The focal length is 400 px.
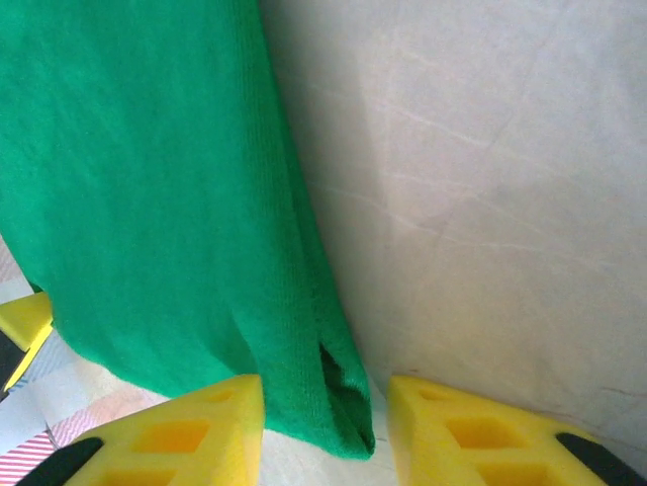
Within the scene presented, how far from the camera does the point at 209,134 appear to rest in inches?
3.66

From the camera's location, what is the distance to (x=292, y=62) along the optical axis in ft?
0.25

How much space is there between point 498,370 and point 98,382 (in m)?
0.29

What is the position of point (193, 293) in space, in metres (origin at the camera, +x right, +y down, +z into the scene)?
(-0.039, 0.015, 0.125)

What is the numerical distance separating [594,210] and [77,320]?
0.24 metres

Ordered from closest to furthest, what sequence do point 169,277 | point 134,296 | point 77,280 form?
1. point 169,277
2. point 134,296
3. point 77,280

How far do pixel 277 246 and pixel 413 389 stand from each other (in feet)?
0.13

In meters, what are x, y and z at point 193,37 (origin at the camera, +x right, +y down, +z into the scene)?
(-0.027, -0.045, 0.086)

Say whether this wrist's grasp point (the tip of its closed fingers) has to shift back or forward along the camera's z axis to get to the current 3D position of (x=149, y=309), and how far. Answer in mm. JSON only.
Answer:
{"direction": "forward", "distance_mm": 60}

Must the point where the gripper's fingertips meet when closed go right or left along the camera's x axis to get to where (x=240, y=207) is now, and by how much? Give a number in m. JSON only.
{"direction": "left", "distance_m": 0.019}

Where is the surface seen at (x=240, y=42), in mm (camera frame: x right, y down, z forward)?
(-15, -39, 76)

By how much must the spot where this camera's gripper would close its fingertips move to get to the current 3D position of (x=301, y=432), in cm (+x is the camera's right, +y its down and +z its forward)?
(-0.6, 1.3, 0.8)

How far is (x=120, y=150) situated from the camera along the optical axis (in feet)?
0.42

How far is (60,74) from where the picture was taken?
0.14 meters

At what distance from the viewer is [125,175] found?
0.13 m

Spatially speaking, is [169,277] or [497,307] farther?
[169,277]

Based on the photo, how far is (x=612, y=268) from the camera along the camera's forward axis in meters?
0.05

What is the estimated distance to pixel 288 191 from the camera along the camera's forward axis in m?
0.08

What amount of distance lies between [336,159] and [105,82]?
87 mm

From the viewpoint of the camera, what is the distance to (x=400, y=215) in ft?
0.24

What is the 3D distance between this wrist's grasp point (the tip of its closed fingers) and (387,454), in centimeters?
2.4

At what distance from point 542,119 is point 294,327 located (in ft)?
0.20

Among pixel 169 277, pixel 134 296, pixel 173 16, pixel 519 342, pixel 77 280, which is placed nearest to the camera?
pixel 519 342

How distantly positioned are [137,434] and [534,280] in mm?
68

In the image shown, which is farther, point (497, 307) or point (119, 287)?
point (119, 287)

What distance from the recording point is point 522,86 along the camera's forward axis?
0.175ft

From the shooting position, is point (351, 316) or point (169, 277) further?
point (169, 277)
